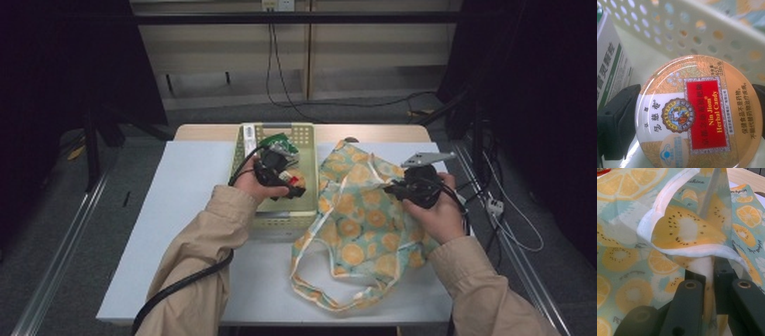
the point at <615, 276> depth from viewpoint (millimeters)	196
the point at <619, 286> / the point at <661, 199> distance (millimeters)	139
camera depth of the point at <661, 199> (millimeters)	88
